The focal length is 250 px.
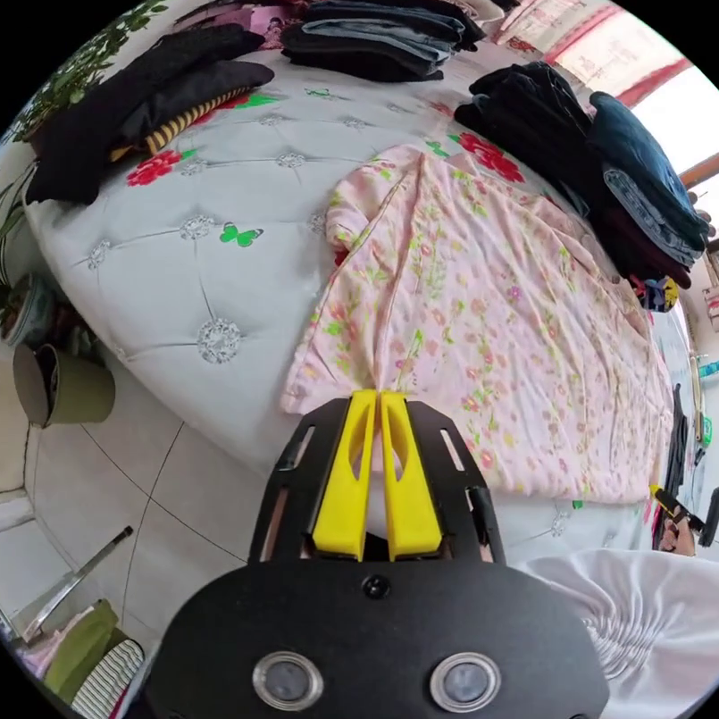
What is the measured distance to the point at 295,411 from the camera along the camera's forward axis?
0.160m

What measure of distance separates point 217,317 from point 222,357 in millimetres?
31

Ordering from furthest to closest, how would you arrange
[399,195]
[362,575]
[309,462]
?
[399,195] > [309,462] > [362,575]

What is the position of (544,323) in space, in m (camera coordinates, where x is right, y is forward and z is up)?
(0.205, 0.235, 0.047)

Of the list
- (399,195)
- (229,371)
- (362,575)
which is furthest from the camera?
(399,195)

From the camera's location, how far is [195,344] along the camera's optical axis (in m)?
0.161

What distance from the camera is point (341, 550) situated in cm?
5.5

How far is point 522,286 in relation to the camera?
0.234 metres

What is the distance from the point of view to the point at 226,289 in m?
0.175

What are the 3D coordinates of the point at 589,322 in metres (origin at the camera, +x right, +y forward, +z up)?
(0.315, 0.256, 0.063)

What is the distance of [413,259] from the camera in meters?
0.213

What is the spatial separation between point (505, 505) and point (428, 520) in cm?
19.8

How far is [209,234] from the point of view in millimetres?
185

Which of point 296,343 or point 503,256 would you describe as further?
point 503,256

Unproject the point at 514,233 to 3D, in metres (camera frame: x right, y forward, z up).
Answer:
(0.180, 0.248, 0.158)

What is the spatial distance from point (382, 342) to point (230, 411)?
0.384ft

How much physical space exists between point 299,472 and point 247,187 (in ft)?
0.868

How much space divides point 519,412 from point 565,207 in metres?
0.490

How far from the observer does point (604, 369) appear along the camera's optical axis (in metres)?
0.252

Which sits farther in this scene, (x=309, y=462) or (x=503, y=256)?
(x=503, y=256)

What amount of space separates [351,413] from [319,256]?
14.8 centimetres

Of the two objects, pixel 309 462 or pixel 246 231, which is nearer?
pixel 309 462

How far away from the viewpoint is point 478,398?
198 mm
